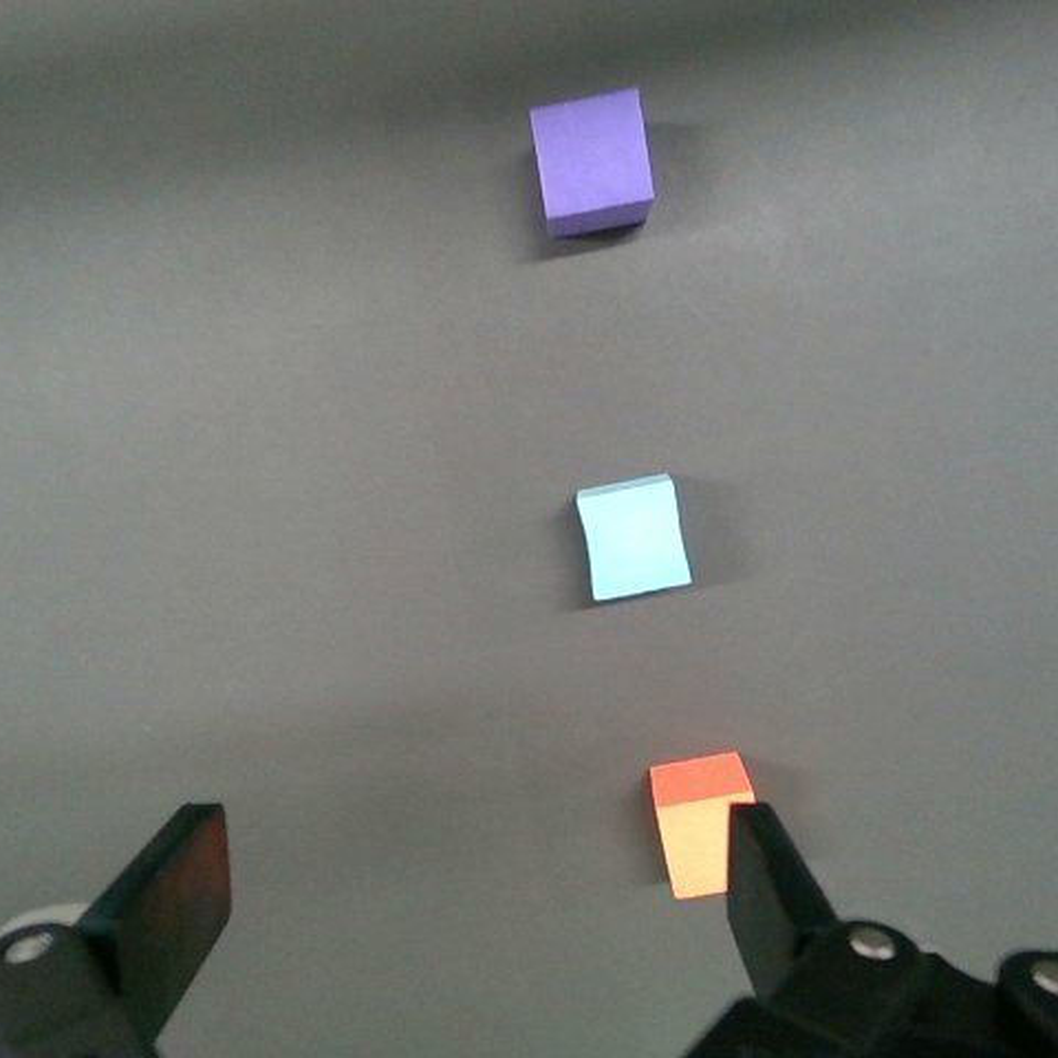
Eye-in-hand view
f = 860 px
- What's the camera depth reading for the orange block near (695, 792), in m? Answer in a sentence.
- The image puts the orange block near (695, 792) at a depth of 0.538 m.
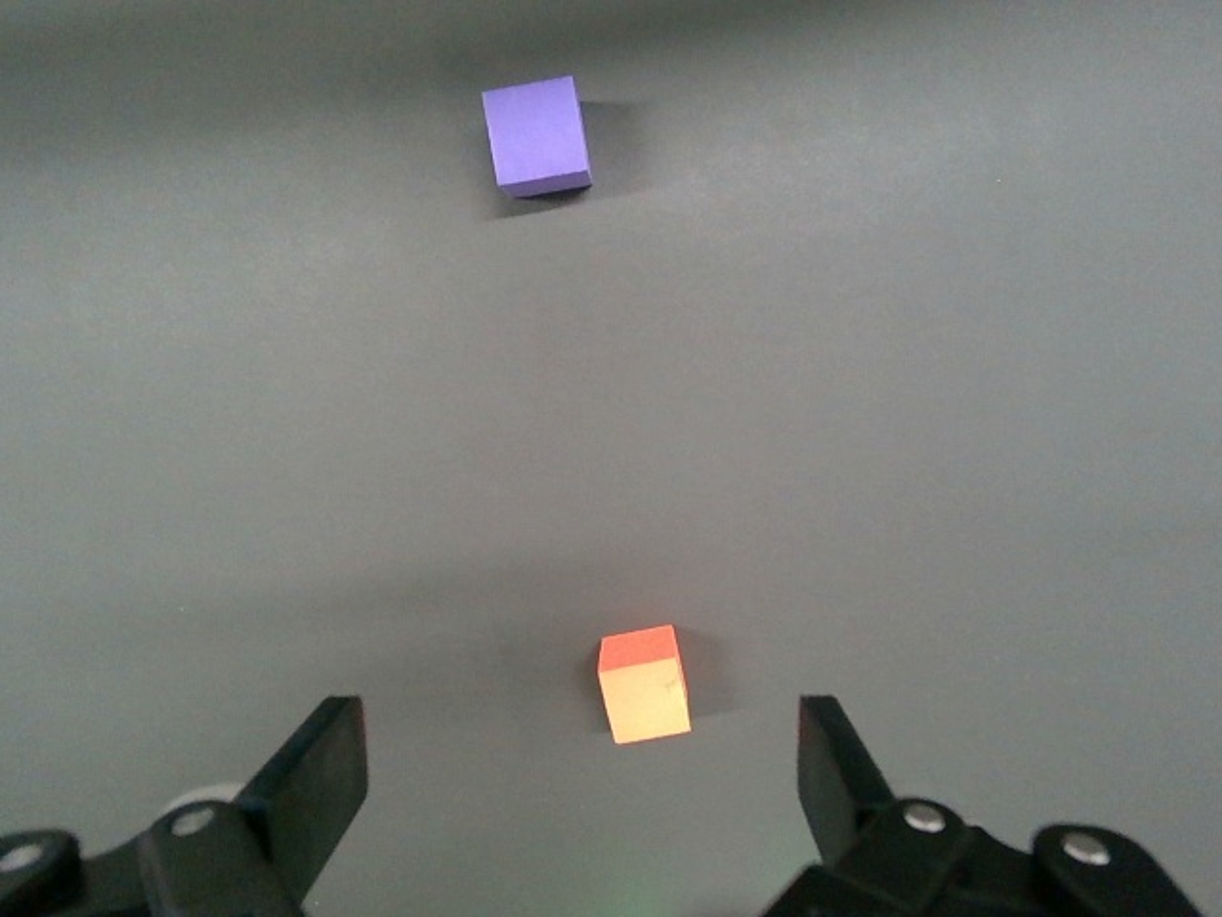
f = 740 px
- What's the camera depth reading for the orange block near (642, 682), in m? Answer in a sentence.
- The image puts the orange block near (642, 682) at a depth of 0.563 m.
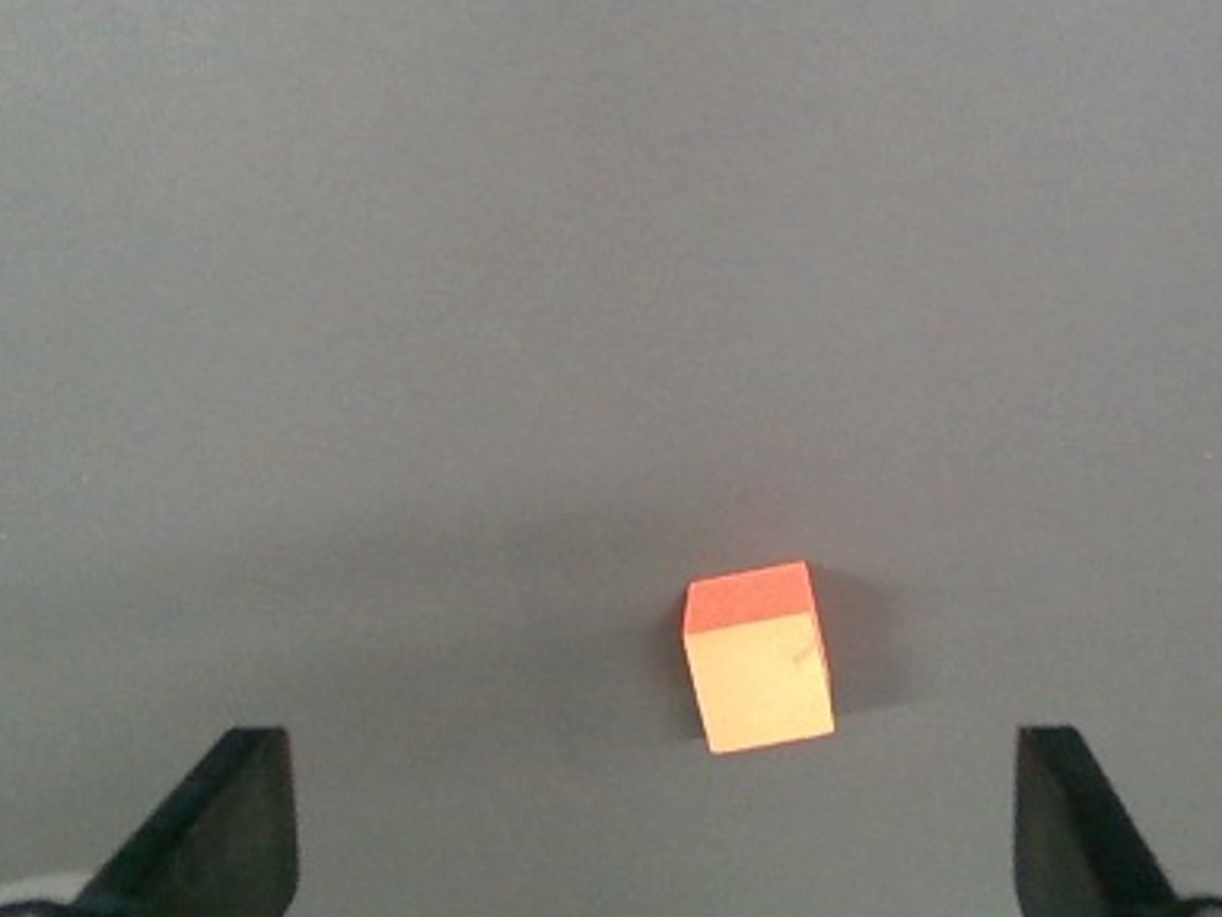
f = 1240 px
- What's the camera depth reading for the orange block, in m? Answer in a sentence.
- The image puts the orange block at a depth of 0.572 m.
